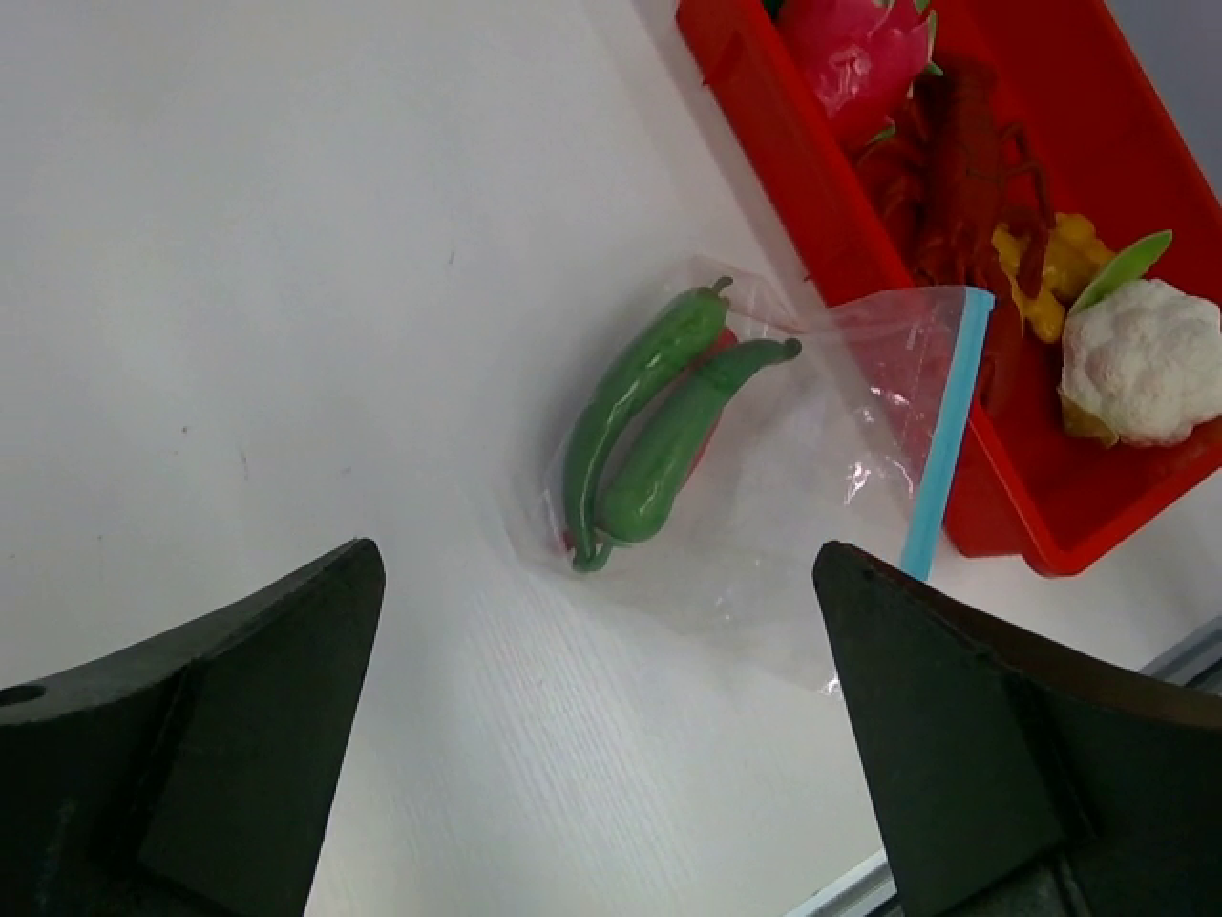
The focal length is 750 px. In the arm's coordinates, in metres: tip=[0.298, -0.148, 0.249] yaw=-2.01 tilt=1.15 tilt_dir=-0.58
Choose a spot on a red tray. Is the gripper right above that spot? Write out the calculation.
Red tray: pixel (1062, 514)
Spot straight below the gripper: (462, 624)
Offset right in the picture: about 0.350 m
Offset up in the picture: about 0.073 m
Picture right, in the arm's axes = (cos(yaw), sin(yaw)) = (cos(-2.01), sin(-2.01)) = (-0.425, -0.905)
Picture up, in the arm's axes = (-sin(yaw), cos(yaw)) = (0.905, -0.425)
Move = offset right * picture right + offset up * picture up = 0.350 * (-0.425, -0.905) + 0.073 * (0.905, -0.425) = (-0.083, -0.348) m
Goal = tip + move = (0.298, -0.148) + (-0.083, -0.348) = (0.215, -0.496) m
Distance to move = sqrt((-0.083)^2 + (-0.348)^2) = 0.358 m
Lined up (within 0.02 m)? 0.358 >= 0.02, so no
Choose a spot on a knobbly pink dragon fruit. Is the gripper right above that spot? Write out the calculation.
Knobbly pink dragon fruit: pixel (860, 52)
Spot straight below the gripper: (462, 624)
Offset right in the picture: about 0.189 m
Offset up in the picture: about 0.317 m
Picture right, in the arm's axes = (cos(yaw), sin(yaw)) = (cos(-2.01), sin(-2.01)) = (-0.425, -0.905)
Picture up, in the arm's axes = (-sin(yaw), cos(yaw)) = (0.905, -0.425)
Move = offset right * picture right + offset up * picture up = 0.189 * (-0.425, -0.905) + 0.317 * (0.905, -0.425) = (0.207, -0.306) m
Goal = tip + move = (0.298, -0.148) + (0.207, -0.306) = (0.505, -0.454) m
Distance to move = sqrt(0.207^2 + (-0.306)^2) = 0.369 m
Lined up (within 0.02 m)? 0.369 >= 0.02, so no
